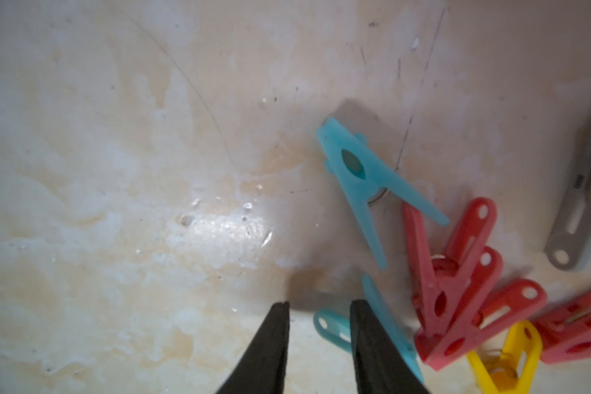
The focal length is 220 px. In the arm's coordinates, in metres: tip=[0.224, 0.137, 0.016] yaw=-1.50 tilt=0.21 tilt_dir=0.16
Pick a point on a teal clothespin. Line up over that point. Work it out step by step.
Teal clothespin: at (336, 333)
Where the gripper would land: (327, 304)
Error right in the picture ≈ 0.004 m
Error up in the picture ≈ -0.014 m
Picture right, in the arm's axes = (cos(yaw), sin(yaw)) = (cos(-1.50), sin(-1.50)) = (0.071, -0.997)
Picture up, in the arm's axes = (-sin(yaw), cos(yaw)) = (0.997, 0.071)
Move = error right × picture right + error up × picture up = 0.004 × (0.071, -0.997) + (-0.014) × (0.997, 0.071) = (-0.014, -0.005) m
New position = tip + move = (0.224, 0.137) + (-0.014, -0.005) = (0.210, 0.132) m
Distance to move = √((-0.014)² + (-0.005)²) = 0.015 m
Already lined up (within 0.02 m)? 0.015 < 0.02, so yes
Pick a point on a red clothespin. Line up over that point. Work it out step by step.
Red clothespin: at (454, 281)
Where the gripper would land: (327, 304)
Error right in the picture ≈ 0.049 m
Error up in the picture ≈ 0.022 m
Picture right, in the arm's axes = (cos(yaw), sin(yaw)) = (cos(-1.50), sin(-1.50)) = (0.071, -0.997)
Picture up, in the arm's axes = (-sin(yaw), cos(yaw)) = (0.997, 0.071)
Move = error right × picture right + error up × picture up = 0.049 × (0.071, -0.997) + 0.022 × (0.997, 0.071) = (0.025, -0.047) m
New position = tip + move = (0.224, 0.137) + (0.025, -0.047) = (0.249, 0.090) m
Distance to move = √(0.025² + (-0.047)²) = 0.053 m
Already lined up (within 0.02 m)? 0.053 ≥ 0.02, so no
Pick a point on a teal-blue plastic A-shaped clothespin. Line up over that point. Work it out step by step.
Teal-blue plastic A-shaped clothespin: at (364, 179)
Where the gripper would land: (327, 304)
Error right in the picture ≈ 0.011 m
Error up in the picture ≈ 0.059 m
Picture right, in the arm's axes = (cos(yaw), sin(yaw)) = (cos(-1.50), sin(-1.50)) = (0.071, -0.997)
Picture up, in the arm's axes = (-sin(yaw), cos(yaw)) = (0.997, 0.071)
Move = error right × picture right + error up × picture up = 0.011 × (0.071, -0.997) + 0.059 × (0.997, 0.071) = (0.060, -0.007) m
New position = tip + move = (0.224, 0.137) + (0.060, -0.007) = (0.284, 0.130) m
Distance to move = √(0.060² + (-0.007)²) = 0.060 m
Already lined up (within 0.02 m)? 0.060 ≥ 0.02, so no
